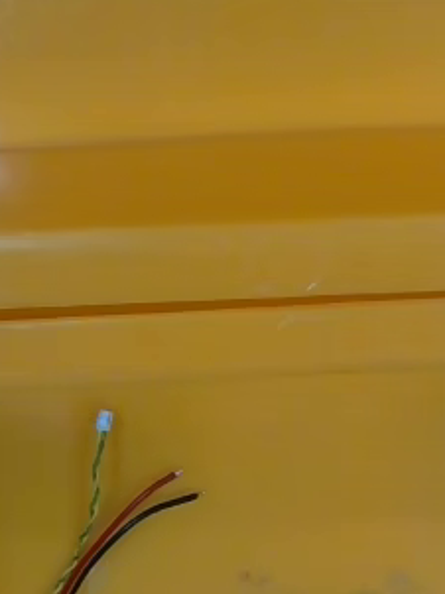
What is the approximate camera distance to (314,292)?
0.142 m

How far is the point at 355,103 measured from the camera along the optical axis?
19.1 cm

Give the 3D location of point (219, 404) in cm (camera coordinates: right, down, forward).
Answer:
(-0.1, 3.1, 22.6)

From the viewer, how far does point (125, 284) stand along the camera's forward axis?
0.145 metres

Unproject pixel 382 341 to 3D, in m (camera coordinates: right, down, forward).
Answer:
(0.030, 0.008, 0.143)

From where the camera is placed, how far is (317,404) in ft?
0.732

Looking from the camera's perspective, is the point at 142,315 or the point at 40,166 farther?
the point at 40,166

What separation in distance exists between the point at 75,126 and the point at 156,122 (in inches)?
0.81

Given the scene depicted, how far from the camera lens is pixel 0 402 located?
23.2 centimetres

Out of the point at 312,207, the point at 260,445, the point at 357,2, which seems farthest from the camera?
the point at 260,445

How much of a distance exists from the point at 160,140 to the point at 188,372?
0.240ft

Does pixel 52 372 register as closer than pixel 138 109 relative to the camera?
Yes

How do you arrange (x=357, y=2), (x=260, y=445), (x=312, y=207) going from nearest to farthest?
(x=312, y=207), (x=357, y=2), (x=260, y=445)

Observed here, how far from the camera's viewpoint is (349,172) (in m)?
0.164

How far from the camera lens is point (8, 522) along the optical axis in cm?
24.7

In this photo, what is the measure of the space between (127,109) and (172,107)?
0.037 feet

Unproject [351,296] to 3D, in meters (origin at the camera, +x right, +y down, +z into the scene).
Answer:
(0.024, 0.000, 0.142)

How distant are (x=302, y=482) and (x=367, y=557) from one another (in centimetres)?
3.5

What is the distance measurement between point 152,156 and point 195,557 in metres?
0.130

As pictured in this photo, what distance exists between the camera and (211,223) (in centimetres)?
14.1

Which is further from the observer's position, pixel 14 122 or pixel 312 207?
pixel 14 122

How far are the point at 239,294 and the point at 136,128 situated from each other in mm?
73

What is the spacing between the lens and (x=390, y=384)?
0.219 metres
